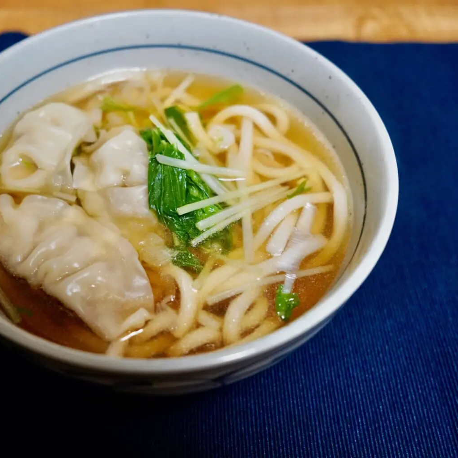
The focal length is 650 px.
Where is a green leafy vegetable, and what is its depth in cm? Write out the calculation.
Location: (178, 193)
Endpoints: (143, 129), (225, 249)
Size in pixels = √((225 - 143)² + (249 - 129)²) = 145 px
Physical size ≈ 5.2 cm
Depth = focal length × physical size / size in pixels = 650 × 5.2 / 145 = 23.3 cm
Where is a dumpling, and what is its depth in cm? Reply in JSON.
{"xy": [66, 259], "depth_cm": 21.9}
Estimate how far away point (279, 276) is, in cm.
22.5
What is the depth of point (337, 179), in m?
0.242
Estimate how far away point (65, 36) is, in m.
0.256
